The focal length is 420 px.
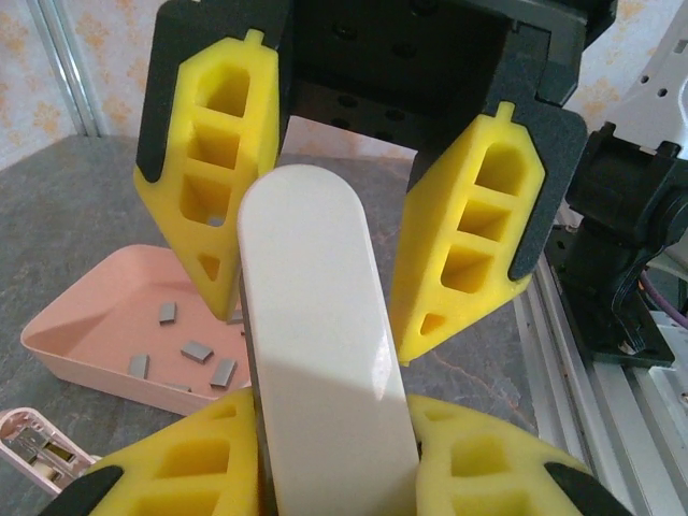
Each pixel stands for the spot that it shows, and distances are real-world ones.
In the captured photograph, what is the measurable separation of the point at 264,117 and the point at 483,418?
0.242ft

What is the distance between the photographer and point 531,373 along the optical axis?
1.086ft

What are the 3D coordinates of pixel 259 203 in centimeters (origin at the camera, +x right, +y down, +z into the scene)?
(-1.3, -0.9, 7.0)

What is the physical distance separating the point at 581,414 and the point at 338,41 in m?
0.310

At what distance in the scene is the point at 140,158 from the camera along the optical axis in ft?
0.297

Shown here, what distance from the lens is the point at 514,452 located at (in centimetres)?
6.5

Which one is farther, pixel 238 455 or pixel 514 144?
pixel 514 144

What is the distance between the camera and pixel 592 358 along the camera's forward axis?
34.1cm

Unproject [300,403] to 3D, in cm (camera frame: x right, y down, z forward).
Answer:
(-0.6, 2.1, 6.3)

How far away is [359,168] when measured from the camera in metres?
0.634

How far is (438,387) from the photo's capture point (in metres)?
0.321

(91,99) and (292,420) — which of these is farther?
(91,99)

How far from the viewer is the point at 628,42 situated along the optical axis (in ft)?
1.812

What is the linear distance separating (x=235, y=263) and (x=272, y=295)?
3.3 cm

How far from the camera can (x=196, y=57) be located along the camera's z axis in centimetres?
8.8

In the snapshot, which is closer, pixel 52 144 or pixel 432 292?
pixel 432 292

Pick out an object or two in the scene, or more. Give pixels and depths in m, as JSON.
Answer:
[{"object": "stapler", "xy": [324, 356], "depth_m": 0.065}, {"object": "tray", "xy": [75, 312], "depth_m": 0.347}, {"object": "staples", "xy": [196, 348], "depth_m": 0.341}]

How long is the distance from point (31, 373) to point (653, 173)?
1.610 feet
